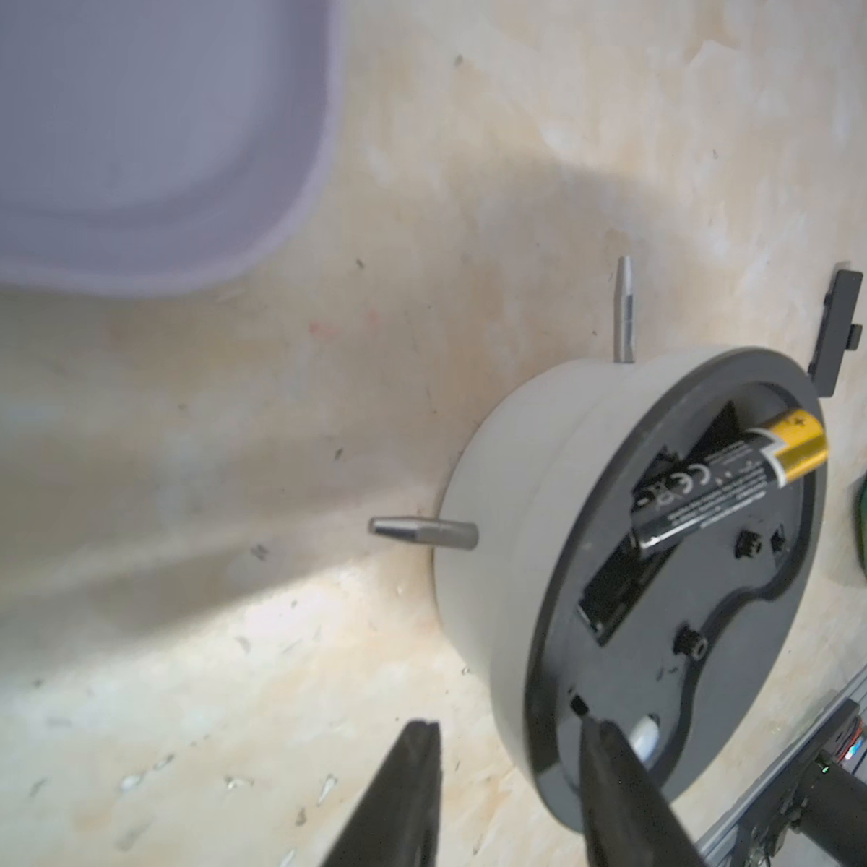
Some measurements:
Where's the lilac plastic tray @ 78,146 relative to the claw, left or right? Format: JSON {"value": "left"}
